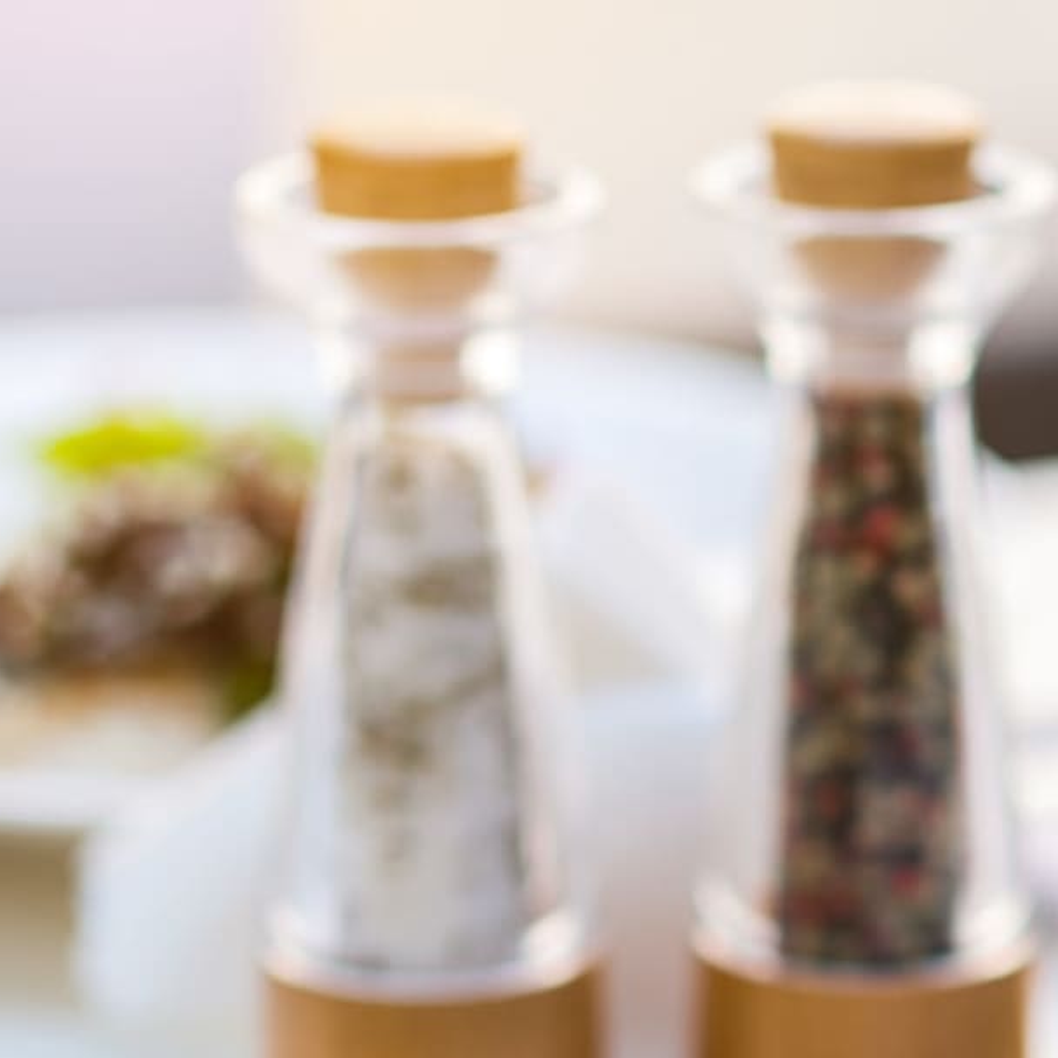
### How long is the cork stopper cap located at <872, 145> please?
3.4 cm

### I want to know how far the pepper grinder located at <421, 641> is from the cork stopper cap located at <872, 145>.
11.3 cm

